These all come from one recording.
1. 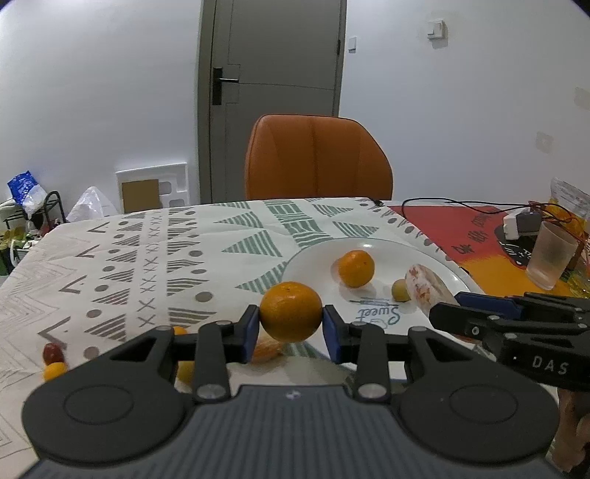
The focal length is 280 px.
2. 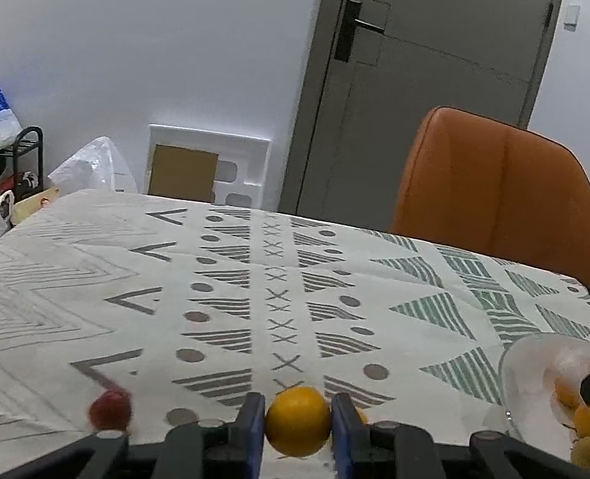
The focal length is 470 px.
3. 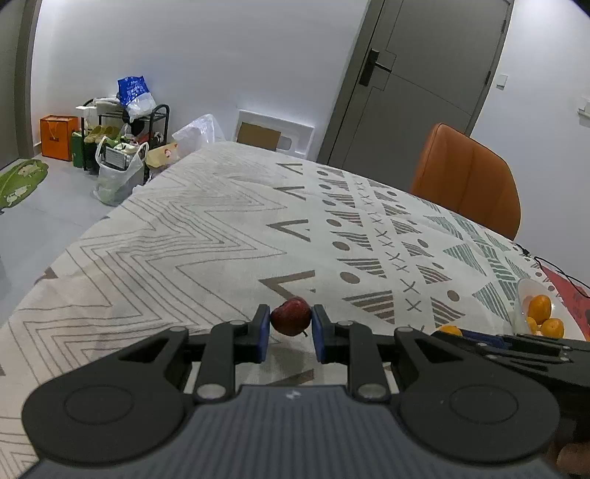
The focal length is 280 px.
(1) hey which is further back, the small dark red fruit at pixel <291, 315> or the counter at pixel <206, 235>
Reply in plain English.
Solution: The counter is farther.
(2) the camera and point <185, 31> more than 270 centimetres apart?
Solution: No
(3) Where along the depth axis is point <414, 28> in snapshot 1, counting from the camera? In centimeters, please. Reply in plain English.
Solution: 82.4 centimetres from the camera.
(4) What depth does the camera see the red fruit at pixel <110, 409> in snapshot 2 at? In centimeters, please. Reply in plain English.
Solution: Close to 21.6 centimetres.
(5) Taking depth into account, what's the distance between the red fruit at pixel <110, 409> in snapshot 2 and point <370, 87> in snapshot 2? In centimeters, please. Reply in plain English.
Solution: Around 157.5 centimetres.
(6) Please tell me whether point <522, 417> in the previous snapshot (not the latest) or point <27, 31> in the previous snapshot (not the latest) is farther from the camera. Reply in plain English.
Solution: The farther one is point <27, 31> in the previous snapshot (not the latest).
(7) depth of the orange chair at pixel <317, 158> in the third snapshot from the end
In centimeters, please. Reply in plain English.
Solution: About 79.2 centimetres from the camera.
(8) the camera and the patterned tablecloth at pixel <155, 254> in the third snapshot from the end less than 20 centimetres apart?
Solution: No
